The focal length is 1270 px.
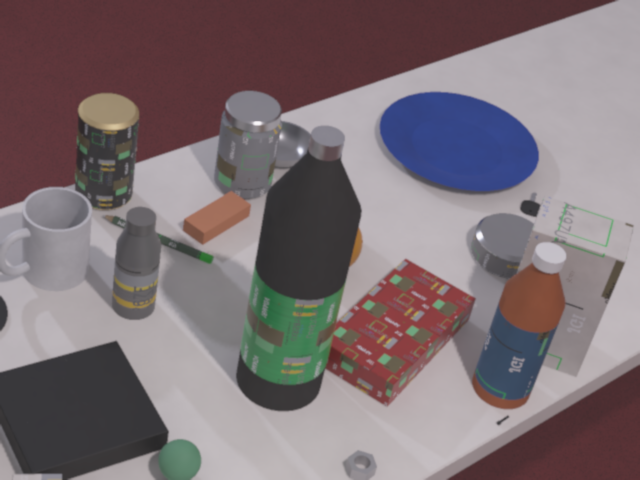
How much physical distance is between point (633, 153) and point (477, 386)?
1.766 feet

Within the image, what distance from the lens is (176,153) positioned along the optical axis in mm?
1557

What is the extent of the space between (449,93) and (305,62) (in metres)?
1.17

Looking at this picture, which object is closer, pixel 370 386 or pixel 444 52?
pixel 370 386

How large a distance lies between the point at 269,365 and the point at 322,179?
0.22m

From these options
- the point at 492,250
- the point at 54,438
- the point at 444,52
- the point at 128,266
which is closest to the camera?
the point at 54,438

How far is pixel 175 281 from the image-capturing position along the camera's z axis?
1.39 meters

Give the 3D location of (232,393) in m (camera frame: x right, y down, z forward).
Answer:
(-0.088, 0.154, 1.278)

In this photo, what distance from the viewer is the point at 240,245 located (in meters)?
1.45

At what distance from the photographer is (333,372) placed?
1.32 meters

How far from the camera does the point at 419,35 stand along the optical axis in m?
3.02

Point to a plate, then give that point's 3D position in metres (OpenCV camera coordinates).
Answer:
(459, 141), at (0.182, -0.129, 1.664)

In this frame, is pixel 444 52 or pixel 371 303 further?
pixel 444 52

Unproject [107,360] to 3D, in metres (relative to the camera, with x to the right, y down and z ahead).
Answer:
(-0.208, 0.118, 1.250)

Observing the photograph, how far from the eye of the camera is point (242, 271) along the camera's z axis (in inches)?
55.75

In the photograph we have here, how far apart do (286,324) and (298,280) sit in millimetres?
58

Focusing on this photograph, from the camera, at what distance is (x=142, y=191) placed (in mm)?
1492

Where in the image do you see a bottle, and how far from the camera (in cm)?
[136,266], 128.3 cm

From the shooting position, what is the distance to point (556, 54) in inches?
73.96
